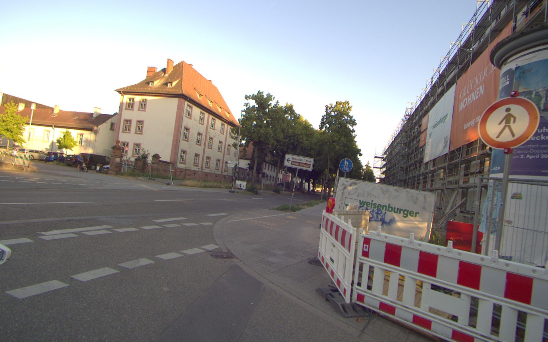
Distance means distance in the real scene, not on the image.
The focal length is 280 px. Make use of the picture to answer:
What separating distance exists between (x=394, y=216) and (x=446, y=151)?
19807 millimetres

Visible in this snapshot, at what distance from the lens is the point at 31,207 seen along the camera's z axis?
7.38m

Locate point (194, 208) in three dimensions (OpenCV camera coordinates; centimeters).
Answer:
(-345, 122, 1197)

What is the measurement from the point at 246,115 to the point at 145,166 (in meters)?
14.0

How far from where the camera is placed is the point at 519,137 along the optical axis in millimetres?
3139

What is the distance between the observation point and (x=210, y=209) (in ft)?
40.5

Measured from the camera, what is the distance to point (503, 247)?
427cm

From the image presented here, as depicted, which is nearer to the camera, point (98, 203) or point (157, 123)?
point (98, 203)

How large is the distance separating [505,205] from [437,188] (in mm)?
25683

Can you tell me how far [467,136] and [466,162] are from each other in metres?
2.57

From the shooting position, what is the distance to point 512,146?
10.5 feet

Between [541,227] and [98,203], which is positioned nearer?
[541,227]

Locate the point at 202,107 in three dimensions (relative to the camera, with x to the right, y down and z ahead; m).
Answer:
(-11.51, -10.87, 44.75)

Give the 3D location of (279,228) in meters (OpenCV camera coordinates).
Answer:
(0.16, 1.61, 9.56)

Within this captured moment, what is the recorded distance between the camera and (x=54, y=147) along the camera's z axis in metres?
46.0

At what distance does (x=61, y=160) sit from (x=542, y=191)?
160 feet

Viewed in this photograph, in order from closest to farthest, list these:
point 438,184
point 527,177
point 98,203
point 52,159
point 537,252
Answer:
point 527,177 < point 537,252 < point 98,203 < point 438,184 < point 52,159

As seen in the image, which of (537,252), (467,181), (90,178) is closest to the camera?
(537,252)

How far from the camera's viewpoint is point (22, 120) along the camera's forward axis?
140 ft

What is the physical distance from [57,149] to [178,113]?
75.1 feet

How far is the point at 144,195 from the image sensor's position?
48.6 feet

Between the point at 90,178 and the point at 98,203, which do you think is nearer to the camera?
the point at 98,203

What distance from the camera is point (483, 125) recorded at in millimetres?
3476
